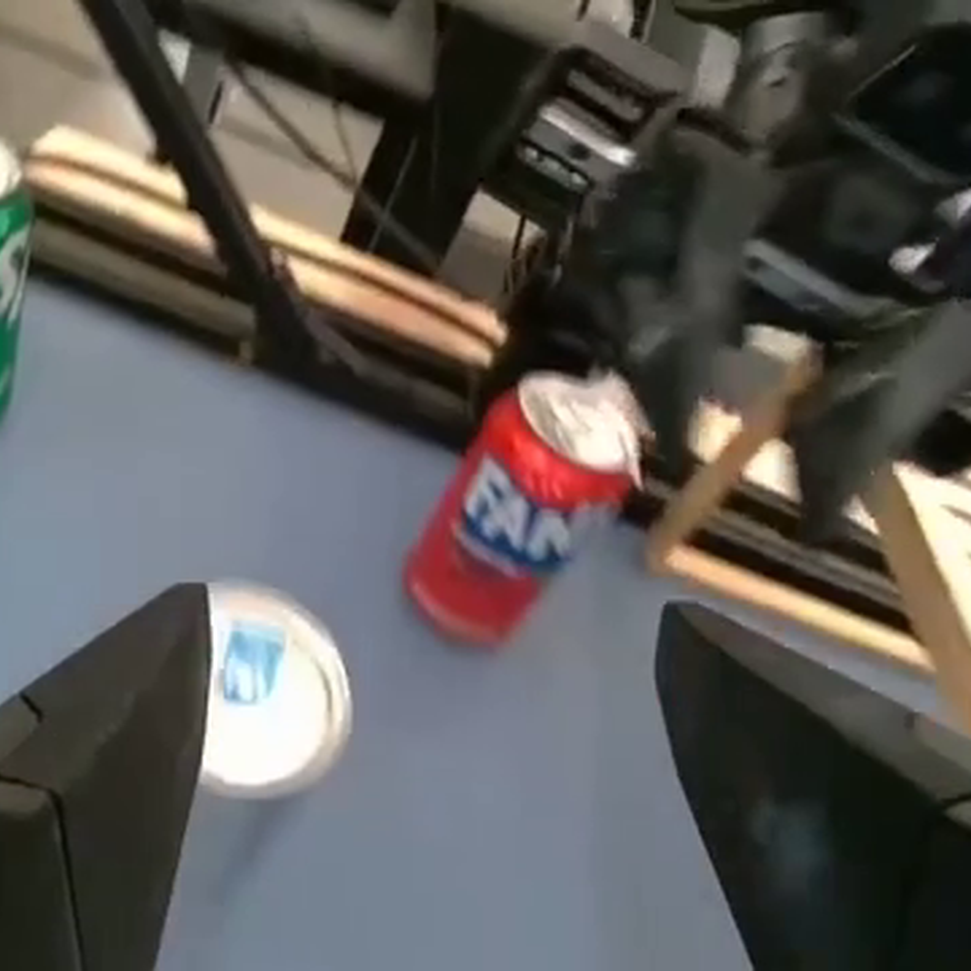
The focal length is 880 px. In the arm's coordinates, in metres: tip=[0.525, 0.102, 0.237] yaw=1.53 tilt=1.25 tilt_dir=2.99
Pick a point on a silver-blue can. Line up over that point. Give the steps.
Silver-blue can: at (260, 697)
Going straight down, the gripper lands: below the picture
Offset right in the picture: about -0.006 m
Offset up in the picture: about 0.052 m
Picture right, in the arm's axes = (cos(yaw), sin(yaw)) = (cos(1.53), sin(1.53)) = (0.041, 0.999)
Picture up, in the arm's axes = (-sin(yaw), cos(yaw)) = (-0.999, 0.041)
Move = offset right * picture right + offset up * picture up = -0.006 * (0.041, 0.999) + 0.052 * (-0.999, 0.041) = (-0.052, -0.004) m
Target = tip + move = (0.525, 0.102) + (-0.052, -0.004) = (0.473, 0.098) m
Length of the move = sqrt((-0.052)^2 + (-0.004)^2) = 0.052 m
Lined up before the move (within 0.02 m)? 0.052 >= 0.02, so no
